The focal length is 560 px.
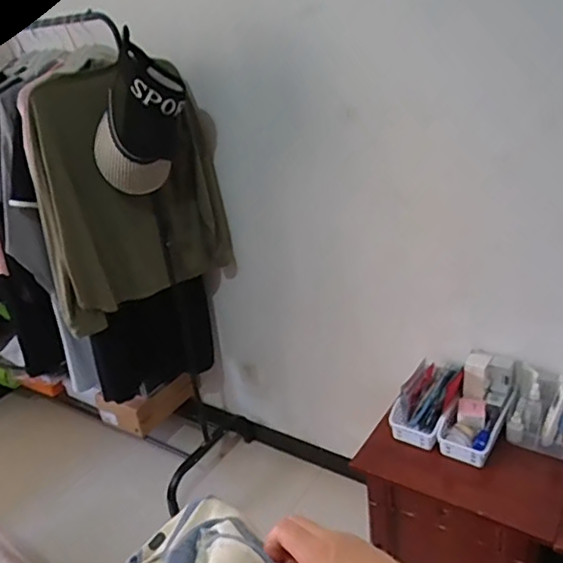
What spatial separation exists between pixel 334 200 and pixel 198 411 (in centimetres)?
95.4

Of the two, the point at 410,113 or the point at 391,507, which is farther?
the point at 391,507

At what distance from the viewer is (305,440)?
6.415 feet

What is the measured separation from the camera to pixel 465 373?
133.0cm

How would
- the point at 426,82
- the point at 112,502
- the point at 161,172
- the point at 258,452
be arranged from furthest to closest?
1. the point at 112,502
2. the point at 258,452
3. the point at 161,172
4. the point at 426,82

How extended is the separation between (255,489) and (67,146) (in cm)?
134.6

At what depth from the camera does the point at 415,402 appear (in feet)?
4.49

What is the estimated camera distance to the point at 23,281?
1632mm

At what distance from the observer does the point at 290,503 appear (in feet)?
6.63

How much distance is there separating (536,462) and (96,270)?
1.19 meters

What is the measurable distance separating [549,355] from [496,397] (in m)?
0.15

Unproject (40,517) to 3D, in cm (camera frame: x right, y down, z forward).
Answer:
(-106.8, 104.8, 249.5)

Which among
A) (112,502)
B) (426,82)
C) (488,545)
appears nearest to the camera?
(426,82)

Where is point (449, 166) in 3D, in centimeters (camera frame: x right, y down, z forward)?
(33.9, -23.2, 113.8)

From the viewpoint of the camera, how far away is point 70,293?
5.074 ft

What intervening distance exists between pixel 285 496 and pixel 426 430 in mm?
869

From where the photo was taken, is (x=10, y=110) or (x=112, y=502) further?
(x=112, y=502)

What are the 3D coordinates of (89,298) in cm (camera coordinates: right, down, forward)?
(-53.1, 4.7, 155.8)

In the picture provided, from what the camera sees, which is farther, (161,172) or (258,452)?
(258,452)

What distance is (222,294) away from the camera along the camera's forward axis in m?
1.88

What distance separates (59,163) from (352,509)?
4.700 ft

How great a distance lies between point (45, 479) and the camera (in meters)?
2.52

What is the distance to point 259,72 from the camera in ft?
4.50
